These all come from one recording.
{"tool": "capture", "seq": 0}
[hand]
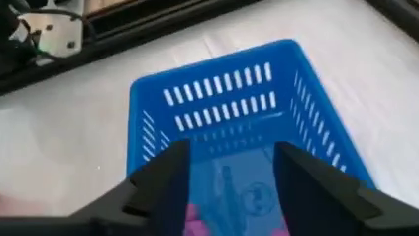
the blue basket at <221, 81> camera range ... 0.226 m.
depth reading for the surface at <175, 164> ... 0.086 m.
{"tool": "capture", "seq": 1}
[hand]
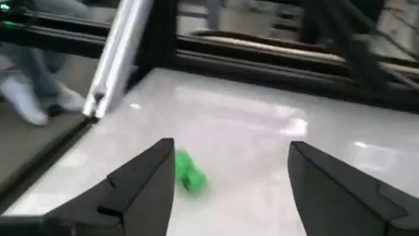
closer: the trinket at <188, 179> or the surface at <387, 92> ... The trinket at <188, 179>.
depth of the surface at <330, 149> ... 0.262 m.
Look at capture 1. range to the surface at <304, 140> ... 0.270 m.
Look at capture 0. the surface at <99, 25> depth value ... 0.371 m.
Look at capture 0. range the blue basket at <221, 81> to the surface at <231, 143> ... 0.052 m.
